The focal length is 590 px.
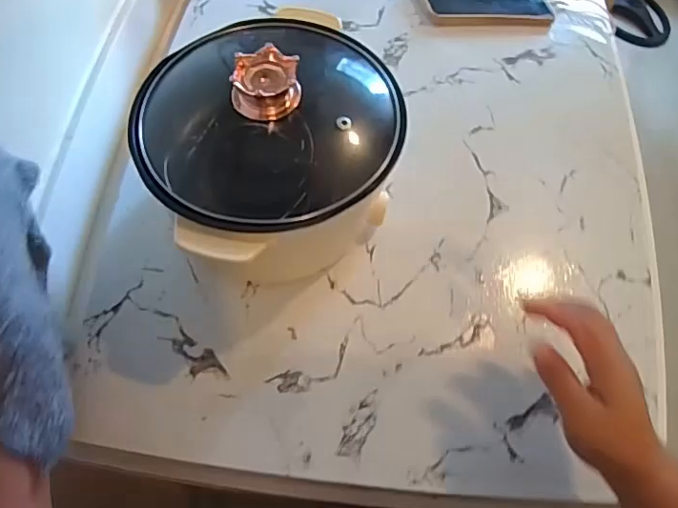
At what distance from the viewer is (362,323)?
48.6 centimetres

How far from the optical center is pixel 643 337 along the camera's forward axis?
499 mm

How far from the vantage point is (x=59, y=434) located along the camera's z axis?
0.314 m

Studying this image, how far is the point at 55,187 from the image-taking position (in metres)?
0.463

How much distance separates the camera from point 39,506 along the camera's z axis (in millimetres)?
298

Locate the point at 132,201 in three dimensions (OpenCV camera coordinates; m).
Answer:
(-0.186, -0.051, 0.511)

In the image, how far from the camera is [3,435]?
284 millimetres

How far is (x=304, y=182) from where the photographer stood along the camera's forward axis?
0.477m

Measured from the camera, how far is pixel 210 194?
1.515 ft

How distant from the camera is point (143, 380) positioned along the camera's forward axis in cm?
45.0

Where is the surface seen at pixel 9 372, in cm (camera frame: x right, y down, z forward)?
(-18.4, 6.1, 28.6)
